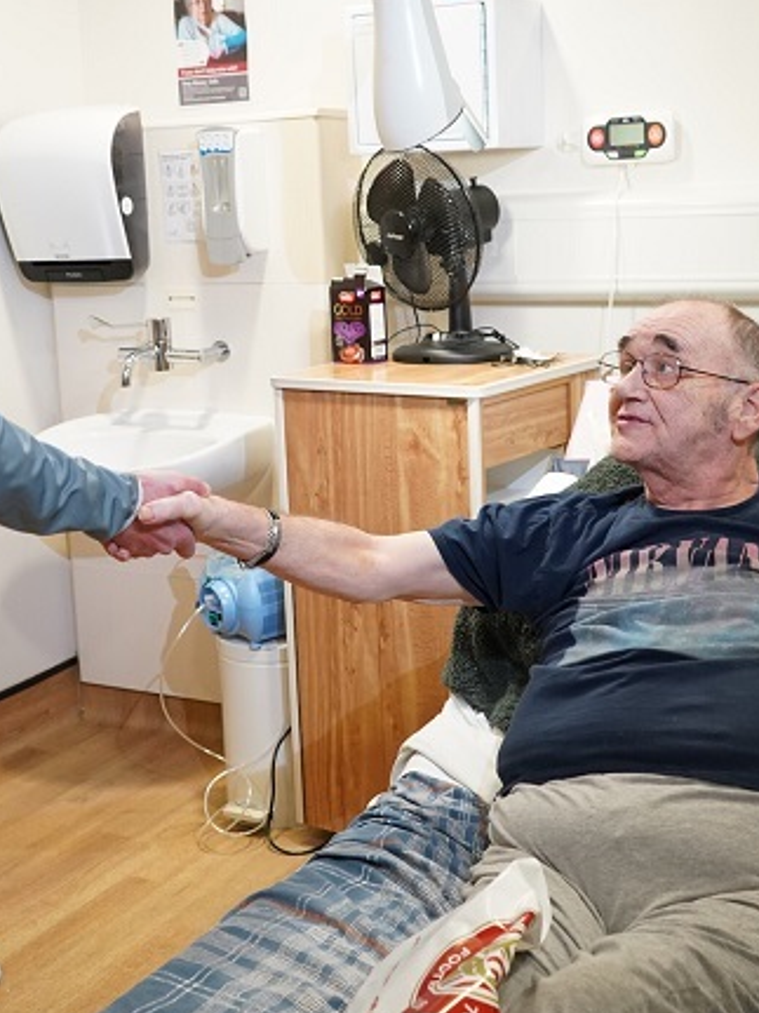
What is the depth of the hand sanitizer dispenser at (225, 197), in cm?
339.3
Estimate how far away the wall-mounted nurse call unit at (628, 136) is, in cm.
312.3
